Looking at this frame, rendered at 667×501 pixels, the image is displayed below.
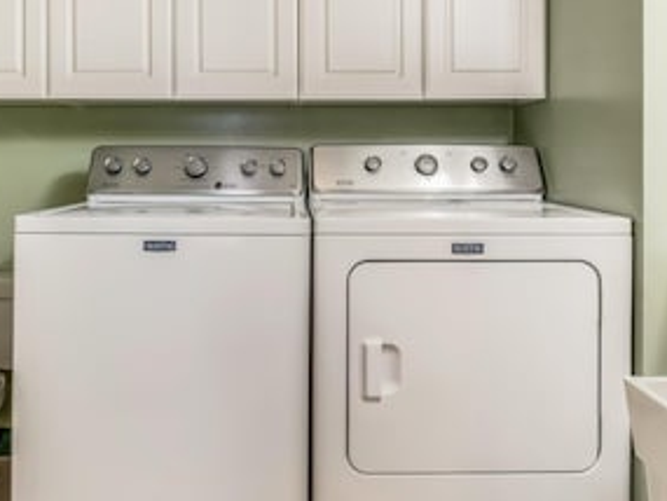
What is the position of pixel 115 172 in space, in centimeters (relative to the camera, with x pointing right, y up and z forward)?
(-73, 27, 224)

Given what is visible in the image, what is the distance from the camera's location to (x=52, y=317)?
1.66 meters

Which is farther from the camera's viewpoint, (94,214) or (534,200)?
(534,200)

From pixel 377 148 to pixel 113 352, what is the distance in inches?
42.9

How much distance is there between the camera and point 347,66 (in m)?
2.17

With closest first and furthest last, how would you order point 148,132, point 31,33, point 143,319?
point 143,319, point 31,33, point 148,132

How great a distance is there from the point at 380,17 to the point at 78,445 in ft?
4.97

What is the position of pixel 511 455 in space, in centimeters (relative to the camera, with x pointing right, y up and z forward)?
(43, -49, 177)

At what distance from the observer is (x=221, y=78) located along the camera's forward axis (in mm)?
2149

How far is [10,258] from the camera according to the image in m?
2.54

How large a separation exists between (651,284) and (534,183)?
66 cm

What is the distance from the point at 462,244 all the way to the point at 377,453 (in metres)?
0.55

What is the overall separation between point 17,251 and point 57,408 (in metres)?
0.39

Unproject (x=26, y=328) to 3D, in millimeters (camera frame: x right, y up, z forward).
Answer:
(-744, -183, 1655)

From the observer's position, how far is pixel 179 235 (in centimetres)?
166

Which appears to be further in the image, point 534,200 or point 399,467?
point 534,200

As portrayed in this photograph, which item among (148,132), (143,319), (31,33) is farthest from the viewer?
(148,132)

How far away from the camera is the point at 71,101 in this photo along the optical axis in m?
2.22

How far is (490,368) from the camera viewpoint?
174cm

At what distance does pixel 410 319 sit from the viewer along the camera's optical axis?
172 centimetres

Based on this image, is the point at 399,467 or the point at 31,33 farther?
the point at 31,33

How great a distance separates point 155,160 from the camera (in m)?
2.25

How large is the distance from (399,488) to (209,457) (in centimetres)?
47
